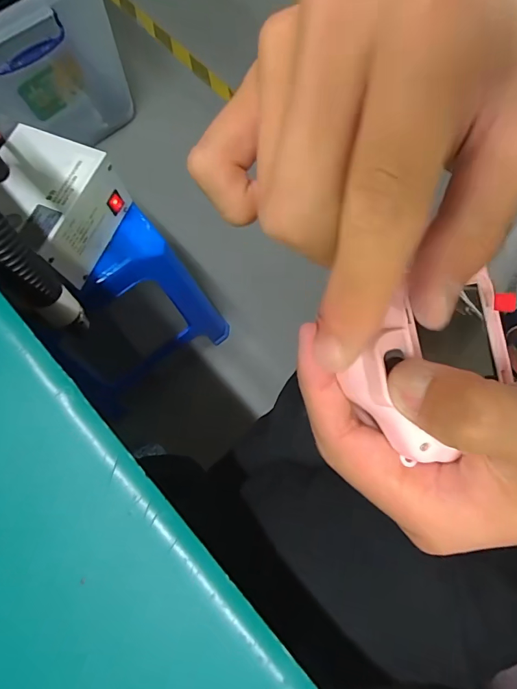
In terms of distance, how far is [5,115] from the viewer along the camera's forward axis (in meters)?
1.080

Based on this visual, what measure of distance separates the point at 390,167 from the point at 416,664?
1.064 feet

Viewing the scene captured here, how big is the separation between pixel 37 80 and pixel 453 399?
1183 mm

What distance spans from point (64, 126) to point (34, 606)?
1.157m

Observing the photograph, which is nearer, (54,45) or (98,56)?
(54,45)

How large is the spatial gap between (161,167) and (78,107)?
10.40 inches

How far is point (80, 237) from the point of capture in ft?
1.764

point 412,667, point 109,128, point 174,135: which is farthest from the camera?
point 174,135

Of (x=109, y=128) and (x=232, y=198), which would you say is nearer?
(x=232, y=198)

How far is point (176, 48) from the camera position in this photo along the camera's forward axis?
4.245ft

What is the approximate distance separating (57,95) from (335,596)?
1184 millimetres

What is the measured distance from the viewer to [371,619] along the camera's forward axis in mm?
271

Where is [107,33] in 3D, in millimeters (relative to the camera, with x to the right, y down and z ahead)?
(-358, -745, 979)

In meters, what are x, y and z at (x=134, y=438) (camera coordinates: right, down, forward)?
(-0.227, 0.172, 0.787)

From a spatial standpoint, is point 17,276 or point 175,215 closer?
point 17,276

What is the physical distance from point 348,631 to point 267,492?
0.106 m

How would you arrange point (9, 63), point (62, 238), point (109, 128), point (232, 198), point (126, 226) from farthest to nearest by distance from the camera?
1. point (109, 128)
2. point (9, 63)
3. point (126, 226)
4. point (62, 238)
5. point (232, 198)

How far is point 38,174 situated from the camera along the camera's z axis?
519 mm

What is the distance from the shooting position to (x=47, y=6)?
81.1 centimetres

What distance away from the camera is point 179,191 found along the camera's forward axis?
1.285 m

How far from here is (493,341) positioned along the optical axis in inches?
5.61

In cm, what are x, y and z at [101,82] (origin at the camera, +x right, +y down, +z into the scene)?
(-40.3, -67.9, 106.6)

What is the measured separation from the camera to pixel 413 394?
12.0 centimetres
